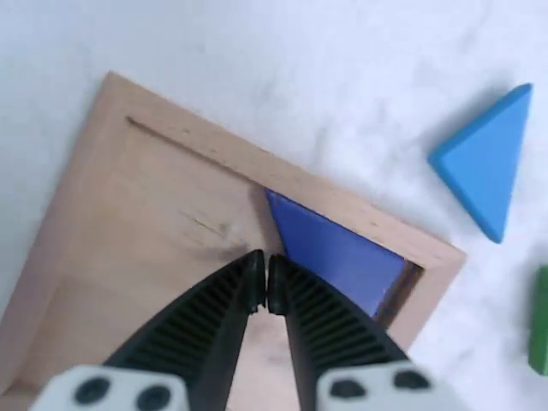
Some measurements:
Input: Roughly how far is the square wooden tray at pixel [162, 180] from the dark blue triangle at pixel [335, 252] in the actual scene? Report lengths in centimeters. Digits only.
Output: 6
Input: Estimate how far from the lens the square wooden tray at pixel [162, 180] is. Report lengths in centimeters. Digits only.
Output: 12
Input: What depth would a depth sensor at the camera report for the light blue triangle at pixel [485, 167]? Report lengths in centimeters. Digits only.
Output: 11
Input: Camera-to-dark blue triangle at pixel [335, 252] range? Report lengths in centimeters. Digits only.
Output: 12
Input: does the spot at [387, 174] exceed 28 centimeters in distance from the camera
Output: No.
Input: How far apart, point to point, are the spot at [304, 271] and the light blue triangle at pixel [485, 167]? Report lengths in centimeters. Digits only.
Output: 6
